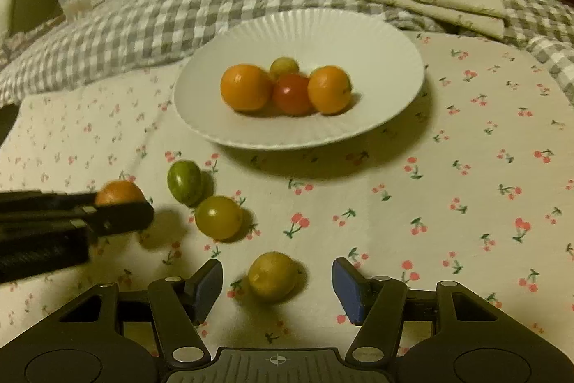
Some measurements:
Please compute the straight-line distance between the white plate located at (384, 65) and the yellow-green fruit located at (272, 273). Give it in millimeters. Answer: approximately 198 millimeters
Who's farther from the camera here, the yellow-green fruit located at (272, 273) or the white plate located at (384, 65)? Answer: the white plate
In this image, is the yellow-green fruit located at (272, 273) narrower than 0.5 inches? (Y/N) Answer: N
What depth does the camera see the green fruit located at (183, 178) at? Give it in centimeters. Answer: approximately 21.2 centimeters
